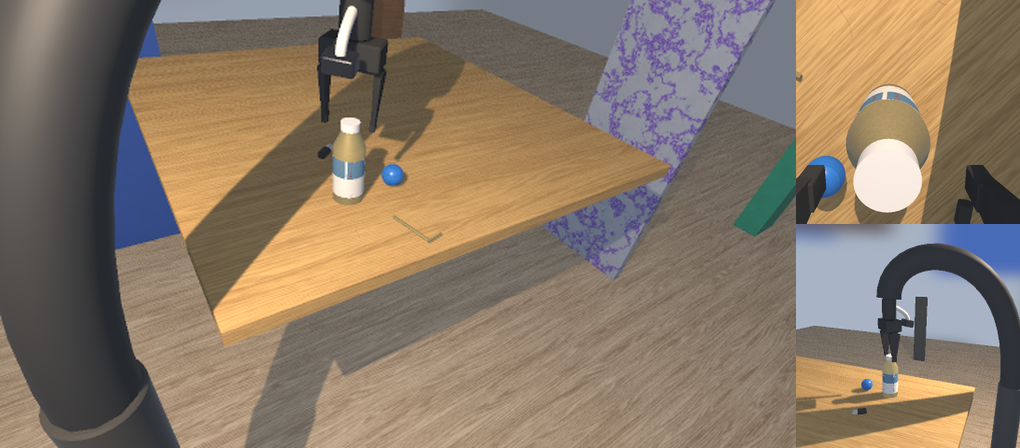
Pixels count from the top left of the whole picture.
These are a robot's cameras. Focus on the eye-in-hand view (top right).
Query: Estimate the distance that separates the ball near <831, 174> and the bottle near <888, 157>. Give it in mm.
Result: About 135 mm, straight-line.
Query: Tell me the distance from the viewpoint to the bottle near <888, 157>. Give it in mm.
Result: It's about 98 mm away.
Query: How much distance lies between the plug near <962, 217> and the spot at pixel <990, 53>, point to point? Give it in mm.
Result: It comes to 177 mm.
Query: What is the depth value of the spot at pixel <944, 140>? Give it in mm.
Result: 249 mm from the camera.
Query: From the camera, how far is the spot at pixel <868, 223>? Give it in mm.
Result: Maybe 266 mm.
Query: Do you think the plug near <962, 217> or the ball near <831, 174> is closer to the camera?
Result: The ball, I think.
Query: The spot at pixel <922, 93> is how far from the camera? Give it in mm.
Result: Roughly 234 mm.
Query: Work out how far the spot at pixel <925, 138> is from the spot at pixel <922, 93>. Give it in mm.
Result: Somewhere around 105 mm.
